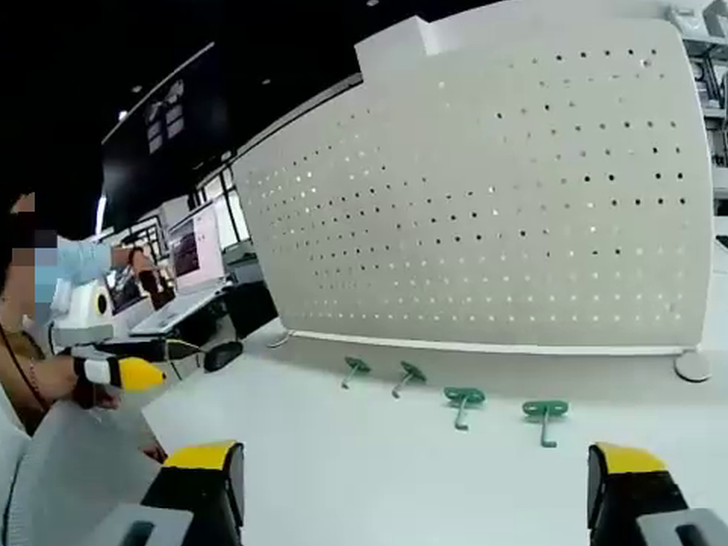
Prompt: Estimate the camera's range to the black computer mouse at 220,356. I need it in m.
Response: 0.565m

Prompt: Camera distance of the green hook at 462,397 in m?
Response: 0.323m

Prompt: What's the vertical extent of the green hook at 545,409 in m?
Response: 0.017m

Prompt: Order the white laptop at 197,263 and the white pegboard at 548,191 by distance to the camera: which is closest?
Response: the white pegboard

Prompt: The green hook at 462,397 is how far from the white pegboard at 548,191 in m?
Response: 0.232m

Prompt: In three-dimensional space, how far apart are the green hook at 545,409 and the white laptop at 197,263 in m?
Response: 0.966m

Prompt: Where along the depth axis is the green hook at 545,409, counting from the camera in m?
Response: 0.268m

